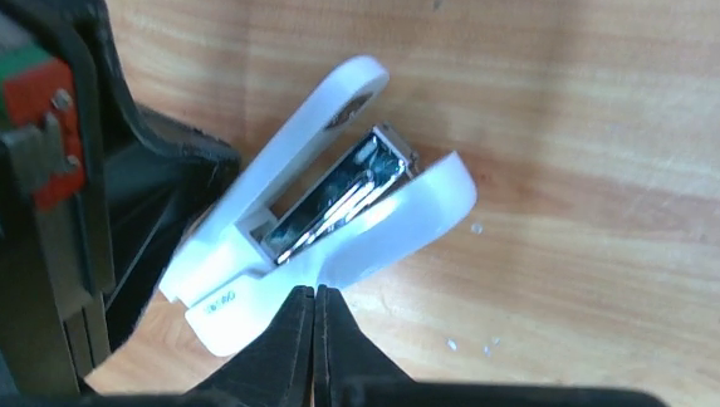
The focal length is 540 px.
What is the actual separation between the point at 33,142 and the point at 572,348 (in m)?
0.15

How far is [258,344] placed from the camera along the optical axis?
10.0 centimetres

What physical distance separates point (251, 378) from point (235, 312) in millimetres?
88

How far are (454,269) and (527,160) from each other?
0.04 m

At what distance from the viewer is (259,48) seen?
0.17 metres

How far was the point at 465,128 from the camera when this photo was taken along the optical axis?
160 mm

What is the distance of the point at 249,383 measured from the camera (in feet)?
0.26

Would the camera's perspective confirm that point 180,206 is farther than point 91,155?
Yes

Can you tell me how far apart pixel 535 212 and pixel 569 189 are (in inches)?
0.43

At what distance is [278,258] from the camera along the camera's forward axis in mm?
163

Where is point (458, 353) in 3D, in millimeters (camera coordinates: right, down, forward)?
(32, 49, 176)

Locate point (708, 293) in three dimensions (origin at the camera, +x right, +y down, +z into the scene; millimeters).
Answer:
(92, 24, 149)

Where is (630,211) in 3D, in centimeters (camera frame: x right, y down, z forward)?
(7.2, 0.2, 15.0)

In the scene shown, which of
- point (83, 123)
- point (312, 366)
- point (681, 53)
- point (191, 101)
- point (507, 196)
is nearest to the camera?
point (83, 123)

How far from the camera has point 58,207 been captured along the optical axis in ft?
0.23

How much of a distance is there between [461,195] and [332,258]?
0.04 m

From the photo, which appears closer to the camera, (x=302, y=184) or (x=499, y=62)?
(x=499, y=62)

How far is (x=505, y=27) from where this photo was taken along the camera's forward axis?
0.493 feet

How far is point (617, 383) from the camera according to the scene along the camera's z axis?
0.531 feet

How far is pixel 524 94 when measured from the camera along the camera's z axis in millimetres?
153

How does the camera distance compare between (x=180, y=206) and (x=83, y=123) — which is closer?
(x=83, y=123)

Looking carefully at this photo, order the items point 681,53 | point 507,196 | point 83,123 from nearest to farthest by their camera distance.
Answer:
point 83,123 < point 681,53 < point 507,196

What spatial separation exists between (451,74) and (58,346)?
0.397 ft
